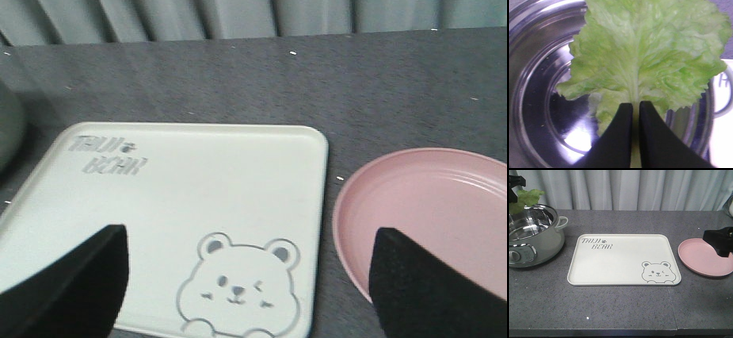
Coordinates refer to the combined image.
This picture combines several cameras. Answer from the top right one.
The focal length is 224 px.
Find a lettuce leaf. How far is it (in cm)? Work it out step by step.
Location: (644, 47)
Edge pixels: (574, 38), (717, 74)
Span in the image = sqrt((717 - 574)^2 + (74 - 38)^2) = 147 px
True span ≈ 9.9 cm
Depth = focal length * true span / span in the image = 224 * 9.9 / 147 = 15.1 cm
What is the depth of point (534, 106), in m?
0.268
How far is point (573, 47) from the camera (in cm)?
15.3
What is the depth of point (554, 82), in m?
0.291
